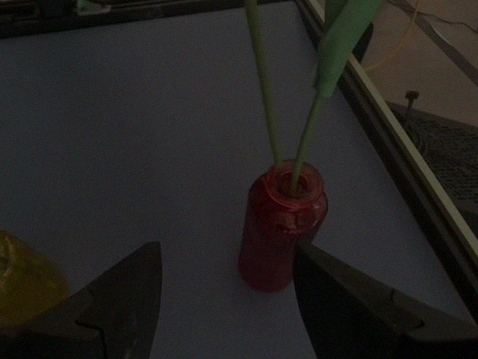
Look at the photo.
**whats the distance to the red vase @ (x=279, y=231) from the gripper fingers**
Around 124 millimeters, I'd say.

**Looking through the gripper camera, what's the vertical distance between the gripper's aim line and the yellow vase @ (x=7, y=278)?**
Approximately 75 millimeters down.

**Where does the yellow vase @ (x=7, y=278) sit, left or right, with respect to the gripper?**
That's left.

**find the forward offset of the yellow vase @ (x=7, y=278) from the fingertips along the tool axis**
104 millimeters more.

